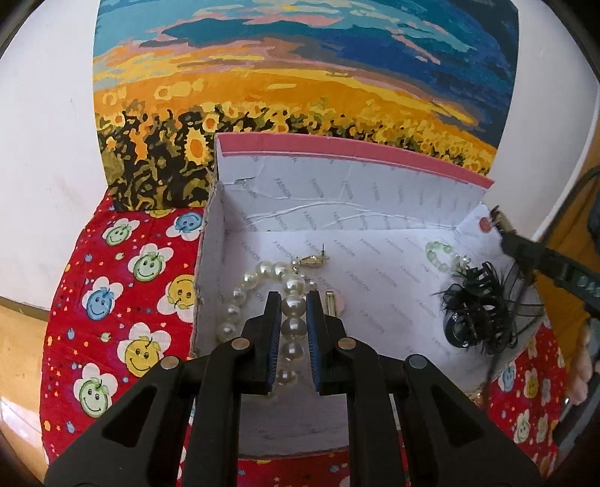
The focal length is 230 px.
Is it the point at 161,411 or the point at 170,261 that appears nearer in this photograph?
the point at 161,411

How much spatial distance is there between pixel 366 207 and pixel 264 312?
142mm

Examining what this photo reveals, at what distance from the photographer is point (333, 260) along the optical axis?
0.186 meters

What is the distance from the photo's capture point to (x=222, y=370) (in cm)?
6.5

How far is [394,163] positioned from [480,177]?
112 millimetres

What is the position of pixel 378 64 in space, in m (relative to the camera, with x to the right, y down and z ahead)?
(0.076, -0.155, 0.152)

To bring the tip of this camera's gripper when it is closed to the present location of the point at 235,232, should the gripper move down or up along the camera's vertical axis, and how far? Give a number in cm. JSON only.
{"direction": "up", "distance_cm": 4.1}

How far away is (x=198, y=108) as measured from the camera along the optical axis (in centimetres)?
15.6

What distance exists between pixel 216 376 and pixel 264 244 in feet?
0.439

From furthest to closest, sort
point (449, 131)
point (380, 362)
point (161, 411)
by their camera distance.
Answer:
point (449, 131)
point (380, 362)
point (161, 411)

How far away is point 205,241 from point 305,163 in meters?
0.086

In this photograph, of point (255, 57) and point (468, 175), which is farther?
point (468, 175)

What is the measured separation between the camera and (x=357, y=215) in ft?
0.679

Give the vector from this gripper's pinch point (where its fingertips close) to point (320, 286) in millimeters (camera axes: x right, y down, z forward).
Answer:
(20, -1, 36)

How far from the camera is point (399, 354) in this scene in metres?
0.134

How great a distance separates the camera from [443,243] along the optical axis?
222 mm

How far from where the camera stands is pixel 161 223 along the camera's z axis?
0.194 meters

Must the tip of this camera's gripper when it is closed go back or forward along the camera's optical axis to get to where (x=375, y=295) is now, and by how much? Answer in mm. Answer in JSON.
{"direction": "forward", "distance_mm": 36}

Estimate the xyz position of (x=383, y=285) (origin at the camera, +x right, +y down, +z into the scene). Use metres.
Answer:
(0.073, 0.037, 0.175)

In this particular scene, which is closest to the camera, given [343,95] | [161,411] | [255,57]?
[161,411]

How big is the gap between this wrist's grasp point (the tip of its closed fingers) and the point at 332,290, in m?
0.046

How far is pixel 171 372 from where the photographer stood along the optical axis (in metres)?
0.061

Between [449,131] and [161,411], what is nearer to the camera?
[161,411]

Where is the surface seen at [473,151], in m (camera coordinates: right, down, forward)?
(0.239, -0.118, 0.223)

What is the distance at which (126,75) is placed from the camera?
0.381 feet

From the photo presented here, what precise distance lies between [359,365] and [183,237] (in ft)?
0.565

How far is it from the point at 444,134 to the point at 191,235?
0.945 feet
